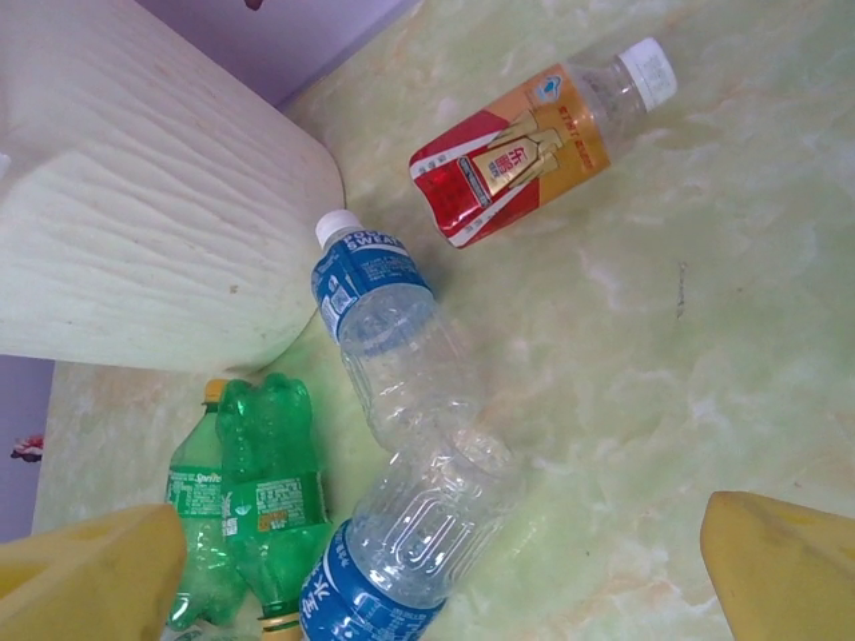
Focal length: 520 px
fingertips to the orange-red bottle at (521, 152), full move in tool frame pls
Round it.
4 cm to the right / 4 cm up / 19 cm forward
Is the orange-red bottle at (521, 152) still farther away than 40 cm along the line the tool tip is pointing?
no
